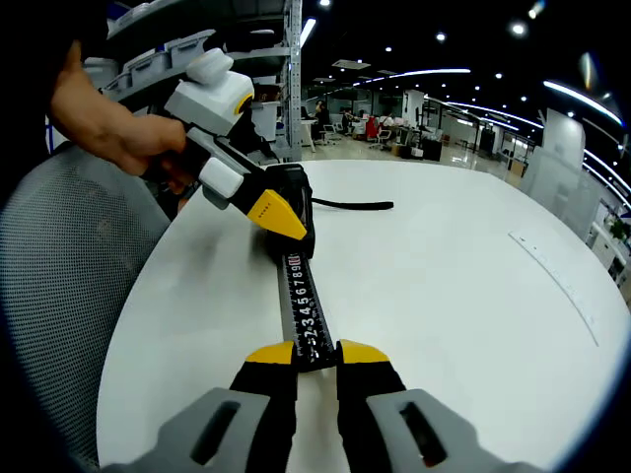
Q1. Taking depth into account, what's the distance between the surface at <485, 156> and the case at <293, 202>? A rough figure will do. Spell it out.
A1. Six thousand seven hundred four millimetres.

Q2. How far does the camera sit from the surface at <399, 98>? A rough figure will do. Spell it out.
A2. Four thousand eight hundred twenty-two millimetres.

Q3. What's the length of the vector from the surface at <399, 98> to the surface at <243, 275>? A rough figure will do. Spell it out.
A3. Six thousand eight hundred fifty-three millimetres.

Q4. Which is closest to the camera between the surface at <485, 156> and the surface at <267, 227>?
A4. The surface at <267, 227>.

